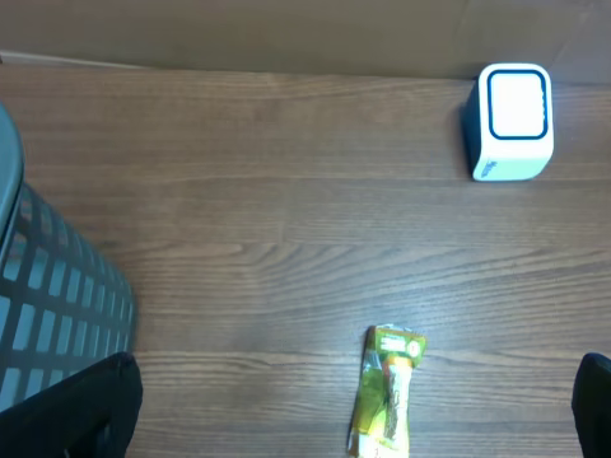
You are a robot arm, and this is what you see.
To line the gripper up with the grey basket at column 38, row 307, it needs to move 198mm left.
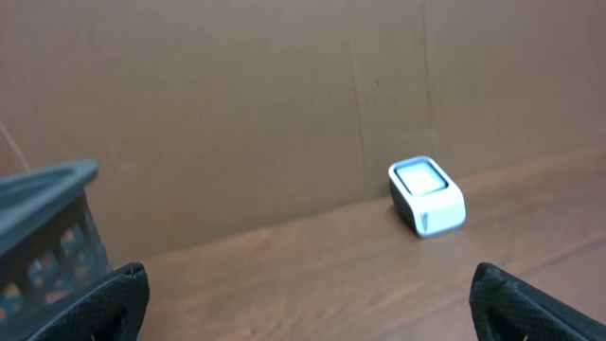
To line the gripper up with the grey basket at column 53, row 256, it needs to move 182mm left.
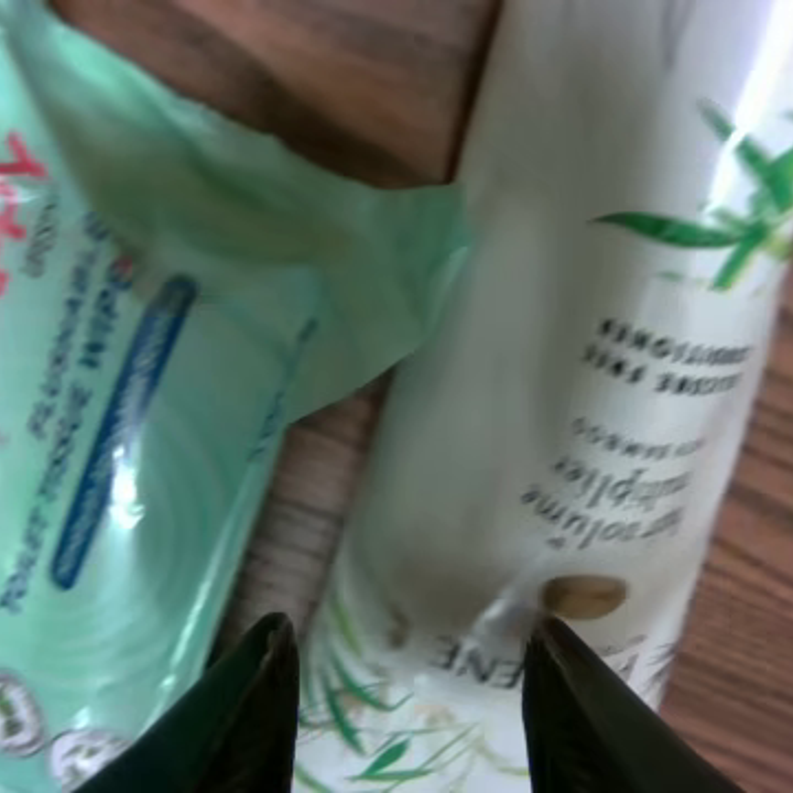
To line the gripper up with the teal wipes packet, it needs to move 41mm left.
